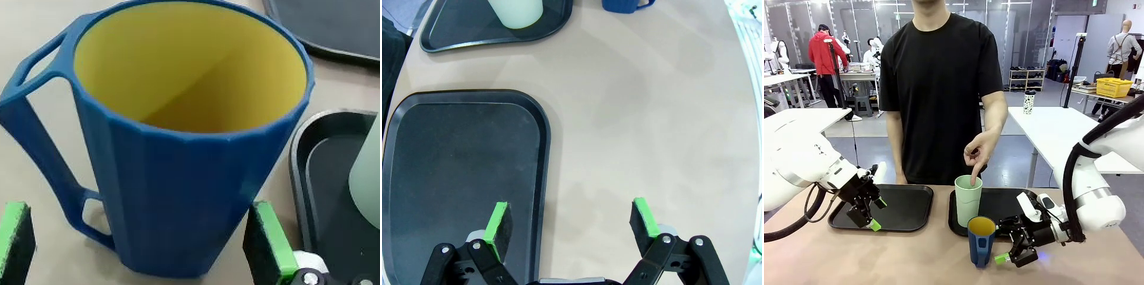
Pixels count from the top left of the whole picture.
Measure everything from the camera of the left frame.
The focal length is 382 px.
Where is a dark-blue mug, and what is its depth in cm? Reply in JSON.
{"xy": [172, 165], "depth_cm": 9.9}
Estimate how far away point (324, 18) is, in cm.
37.0
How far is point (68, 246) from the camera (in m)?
0.193
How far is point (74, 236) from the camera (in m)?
0.198
